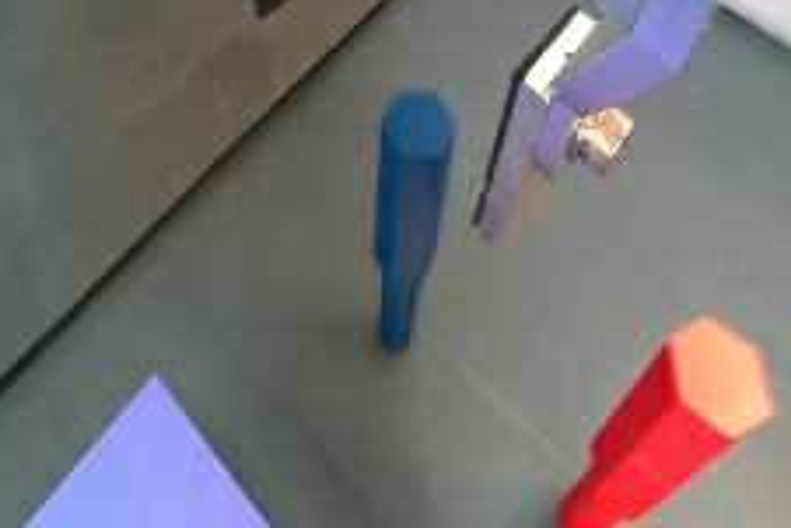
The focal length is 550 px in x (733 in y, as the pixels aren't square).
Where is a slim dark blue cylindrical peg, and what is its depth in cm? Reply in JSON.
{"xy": [418, 127], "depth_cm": 16.1}
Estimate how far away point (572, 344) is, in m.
0.237
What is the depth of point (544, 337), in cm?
23.8
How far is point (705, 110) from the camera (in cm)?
30.2
